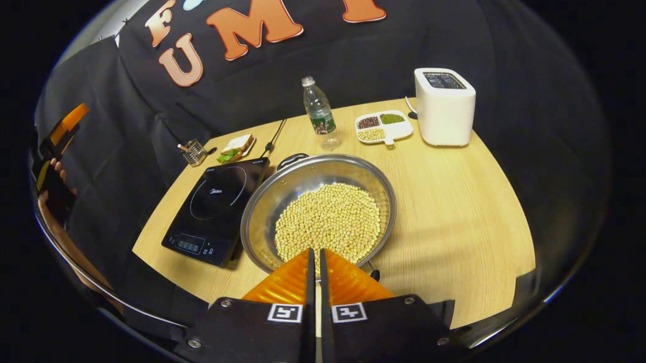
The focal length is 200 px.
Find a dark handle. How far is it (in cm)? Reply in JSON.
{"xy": [298, 157], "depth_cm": 43.4}
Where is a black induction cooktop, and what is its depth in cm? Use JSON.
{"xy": [203, 234], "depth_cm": 34.8}
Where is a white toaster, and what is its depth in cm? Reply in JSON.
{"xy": [444, 89], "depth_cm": 30.8}
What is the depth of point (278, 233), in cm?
34.4
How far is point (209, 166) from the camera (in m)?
0.697
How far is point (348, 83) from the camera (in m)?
0.733
